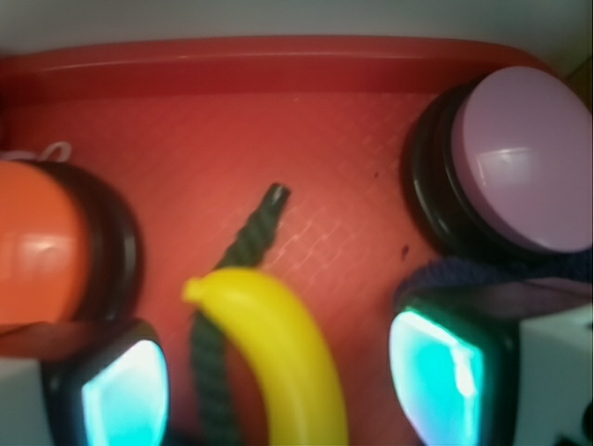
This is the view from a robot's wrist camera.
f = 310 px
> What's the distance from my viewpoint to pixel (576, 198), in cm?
9.8
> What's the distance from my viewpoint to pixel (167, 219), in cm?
12.4
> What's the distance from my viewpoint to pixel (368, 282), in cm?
11.9
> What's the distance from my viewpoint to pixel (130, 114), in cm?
13.5
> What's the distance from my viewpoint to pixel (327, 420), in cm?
8.6
